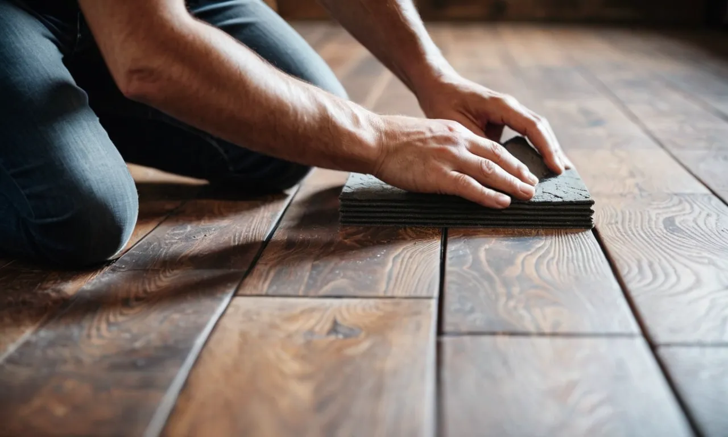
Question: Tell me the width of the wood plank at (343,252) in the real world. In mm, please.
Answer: 185 millimetres.

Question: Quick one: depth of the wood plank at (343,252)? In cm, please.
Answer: 107.6 centimetres.

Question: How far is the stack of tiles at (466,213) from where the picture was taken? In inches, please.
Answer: 44.0 inches.

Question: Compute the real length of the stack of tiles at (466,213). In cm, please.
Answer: 28.7 centimetres.

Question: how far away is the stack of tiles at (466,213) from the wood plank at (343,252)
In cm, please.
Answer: 15.1 centimetres.

